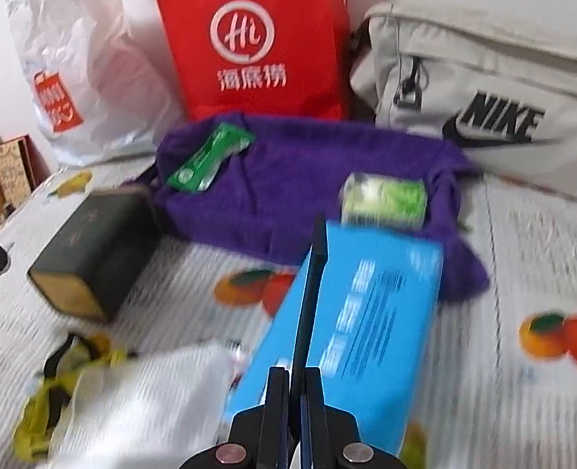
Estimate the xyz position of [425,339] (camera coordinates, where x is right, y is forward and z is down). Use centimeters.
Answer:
(7.4, 18.9, 5.5)

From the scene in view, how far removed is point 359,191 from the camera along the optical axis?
34.4cm

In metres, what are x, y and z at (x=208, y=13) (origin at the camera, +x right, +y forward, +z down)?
(-0.102, 0.417, -0.285)

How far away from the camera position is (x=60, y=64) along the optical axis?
0.408 metres

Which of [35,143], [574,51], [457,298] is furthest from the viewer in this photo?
[35,143]

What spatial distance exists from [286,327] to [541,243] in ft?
0.878

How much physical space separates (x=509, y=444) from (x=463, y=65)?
1.174 ft

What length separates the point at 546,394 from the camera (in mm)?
195

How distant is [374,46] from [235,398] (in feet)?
1.305

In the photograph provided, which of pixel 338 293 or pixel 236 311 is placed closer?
pixel 338 293

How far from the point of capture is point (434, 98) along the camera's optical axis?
1.231 feet

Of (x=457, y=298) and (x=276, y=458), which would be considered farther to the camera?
(x=457, y=298)

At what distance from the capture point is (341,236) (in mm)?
253

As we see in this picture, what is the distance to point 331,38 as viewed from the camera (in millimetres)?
411

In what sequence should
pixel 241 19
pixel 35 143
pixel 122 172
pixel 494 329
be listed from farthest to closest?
pixel 35 143, pixel 122 172, pixel 241 19, pixel 494 329

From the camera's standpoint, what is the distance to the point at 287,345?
19.3 centimetres

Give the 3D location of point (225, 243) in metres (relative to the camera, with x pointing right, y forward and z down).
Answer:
(-0.056, 0.338, 0.008)

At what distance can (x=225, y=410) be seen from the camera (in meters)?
0.173

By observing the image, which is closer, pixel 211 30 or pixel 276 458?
pixel 276 458

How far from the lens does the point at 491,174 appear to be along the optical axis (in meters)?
0.397

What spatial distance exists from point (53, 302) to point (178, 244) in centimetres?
13.7

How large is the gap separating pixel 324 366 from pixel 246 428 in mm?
101

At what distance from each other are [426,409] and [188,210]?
0.260 m
